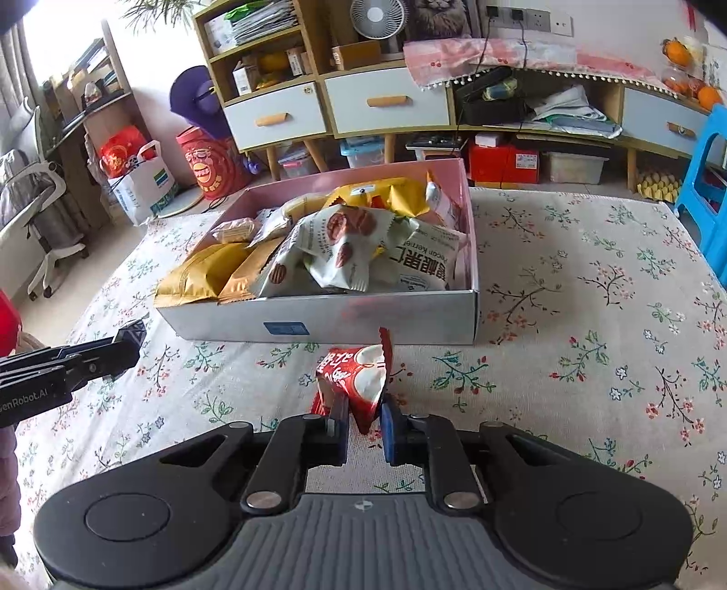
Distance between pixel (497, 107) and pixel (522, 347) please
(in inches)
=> 35.3 in
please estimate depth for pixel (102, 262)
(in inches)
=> 51.4 in
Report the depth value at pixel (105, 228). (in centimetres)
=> 162.2 cm
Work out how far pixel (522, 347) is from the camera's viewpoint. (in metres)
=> 0.204 m
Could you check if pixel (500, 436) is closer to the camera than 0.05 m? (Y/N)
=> N
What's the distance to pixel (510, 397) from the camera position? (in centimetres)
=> 18.3 cm
